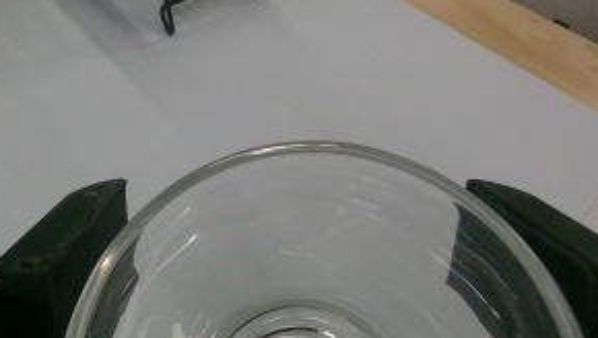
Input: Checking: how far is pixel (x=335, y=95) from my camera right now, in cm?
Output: Around 22.7cm
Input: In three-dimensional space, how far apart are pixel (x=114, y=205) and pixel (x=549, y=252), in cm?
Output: Around 7.6cm
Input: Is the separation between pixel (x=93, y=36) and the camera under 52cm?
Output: Yes
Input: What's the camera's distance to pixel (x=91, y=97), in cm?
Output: Around 21.1cm
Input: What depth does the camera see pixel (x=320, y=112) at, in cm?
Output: Around 21.9cm
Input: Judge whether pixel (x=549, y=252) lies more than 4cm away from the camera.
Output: Yes
